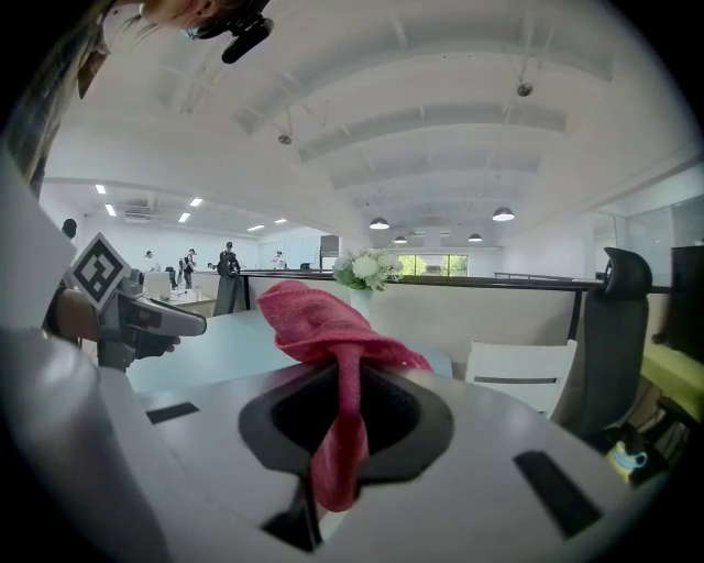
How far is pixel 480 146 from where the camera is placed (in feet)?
7.412

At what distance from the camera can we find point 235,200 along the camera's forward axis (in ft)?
8.562

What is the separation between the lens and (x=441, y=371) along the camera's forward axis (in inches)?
16.47

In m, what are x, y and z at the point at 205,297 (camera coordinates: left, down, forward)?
(1.474, 0.212, 1.328)

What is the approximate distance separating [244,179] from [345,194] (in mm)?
2889

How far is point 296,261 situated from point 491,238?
683.7 cm

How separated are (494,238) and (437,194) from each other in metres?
2.695

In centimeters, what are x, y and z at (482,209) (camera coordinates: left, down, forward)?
(-388.0, -200.6, 403.0)

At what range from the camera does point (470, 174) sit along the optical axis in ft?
9.996

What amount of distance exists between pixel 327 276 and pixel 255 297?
2.072 feet

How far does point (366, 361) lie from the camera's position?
9.7 centimetres

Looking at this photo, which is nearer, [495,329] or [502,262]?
[495,329]

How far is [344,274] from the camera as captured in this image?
1.547ft

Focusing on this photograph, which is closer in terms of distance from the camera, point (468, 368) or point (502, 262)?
point (468, 368)

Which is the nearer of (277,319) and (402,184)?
(277,319)

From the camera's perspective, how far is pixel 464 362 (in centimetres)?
51.0

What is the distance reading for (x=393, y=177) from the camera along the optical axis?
12.538ft

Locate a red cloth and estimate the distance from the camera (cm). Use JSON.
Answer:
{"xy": [322, 320], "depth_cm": 11.0}
